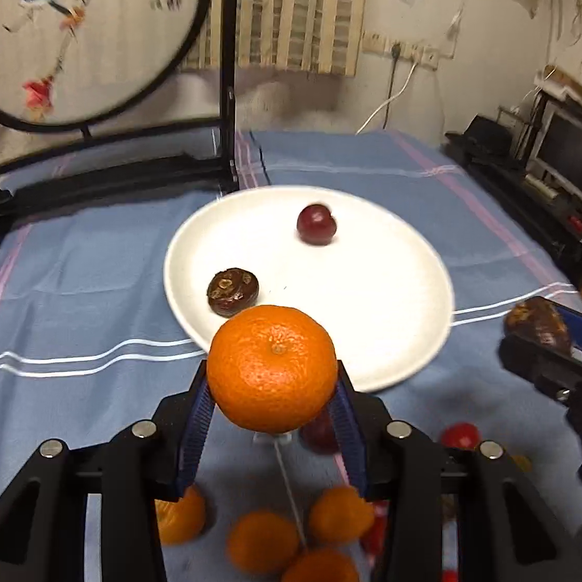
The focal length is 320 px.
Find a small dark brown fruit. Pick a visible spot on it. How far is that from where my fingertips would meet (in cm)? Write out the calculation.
Where the fingertips would meet: pixel (269, 373), depth ≈ 13.1 cm
Small dark brown fruit: pixel (232, 292), depth ≈ 24.4 cm
Forward = object depth - fingertip depth = 24.4 - 13.1 = 11.3 cm
Right of the fingertips ≈ -2.9 cm
Down from the fingertips ≈ -3.3 cm
Total distance = √(forward² + right² + down²) = √(11.3² + (-2.9)² + (-3.3)²) = 12.1 cm
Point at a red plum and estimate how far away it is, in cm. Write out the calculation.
Position in the image: (316, 224)
Edge pixels: (315, 245), (318, 204)
Size in the image = √((318 - 315)² + (245 - 204)²) = 41 px
Physical size ≈ 4.2 cm
Distance = focal length × physical size / size in the image = 320 × 4.2 / 41 = 32.8 cm
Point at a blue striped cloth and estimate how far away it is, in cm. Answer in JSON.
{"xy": [67, 313], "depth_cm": 25.1}
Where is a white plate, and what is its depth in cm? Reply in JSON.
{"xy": [389, 281], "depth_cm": 29.8}
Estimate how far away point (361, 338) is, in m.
0.251
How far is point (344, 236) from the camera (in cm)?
33.9
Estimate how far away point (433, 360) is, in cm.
23.8
